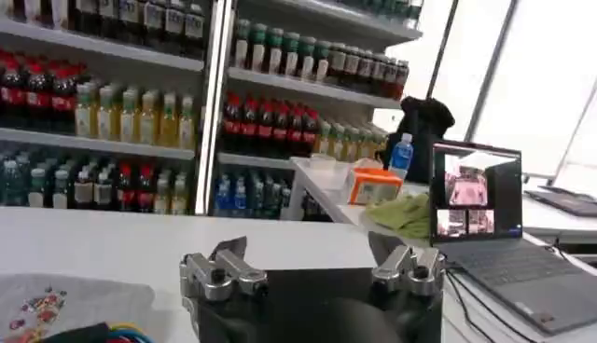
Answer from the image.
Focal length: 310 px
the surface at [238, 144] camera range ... 1.4 m.
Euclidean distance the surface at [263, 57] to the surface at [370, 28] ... 0.5 m.
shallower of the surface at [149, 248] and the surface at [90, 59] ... The surface at [149, 248].
